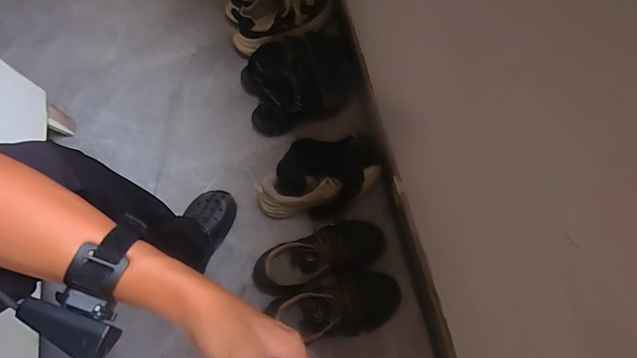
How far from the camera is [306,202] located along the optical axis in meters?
0.775

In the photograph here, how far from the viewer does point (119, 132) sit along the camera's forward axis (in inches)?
39.75

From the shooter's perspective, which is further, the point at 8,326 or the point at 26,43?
the point at 26,43

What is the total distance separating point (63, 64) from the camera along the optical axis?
3.757 ft

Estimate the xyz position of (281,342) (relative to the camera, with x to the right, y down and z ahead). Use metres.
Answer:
(-0.030, 0.133, 0.278)

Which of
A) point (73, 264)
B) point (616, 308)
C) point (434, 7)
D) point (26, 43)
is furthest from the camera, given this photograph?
point (26, 43)

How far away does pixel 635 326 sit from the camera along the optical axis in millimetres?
566

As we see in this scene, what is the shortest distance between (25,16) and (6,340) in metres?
1.251

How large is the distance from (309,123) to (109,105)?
63.1 cm

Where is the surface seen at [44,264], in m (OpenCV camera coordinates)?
(-0.203, 0.063, 0.253)

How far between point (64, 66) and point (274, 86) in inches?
30.56

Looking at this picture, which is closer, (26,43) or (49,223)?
(49,223)

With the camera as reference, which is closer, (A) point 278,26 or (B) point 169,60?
(A) point 278,26

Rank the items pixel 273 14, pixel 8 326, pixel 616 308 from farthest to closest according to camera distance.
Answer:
1. pixel 273 14
2. pixel 8 326
3. pixel 616 308

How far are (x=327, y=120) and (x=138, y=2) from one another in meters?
0.956

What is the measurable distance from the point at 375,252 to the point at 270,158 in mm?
355

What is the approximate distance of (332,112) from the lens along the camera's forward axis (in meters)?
0.915

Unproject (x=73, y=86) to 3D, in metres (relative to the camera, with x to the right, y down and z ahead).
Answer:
(-0.782, -0.295, 1.093)

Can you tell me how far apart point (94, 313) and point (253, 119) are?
27.94 inches

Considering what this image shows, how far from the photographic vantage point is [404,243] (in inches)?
31.35

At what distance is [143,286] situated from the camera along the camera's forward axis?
0.271 meters

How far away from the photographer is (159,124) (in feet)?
3.198

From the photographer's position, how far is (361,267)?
2.537 feet
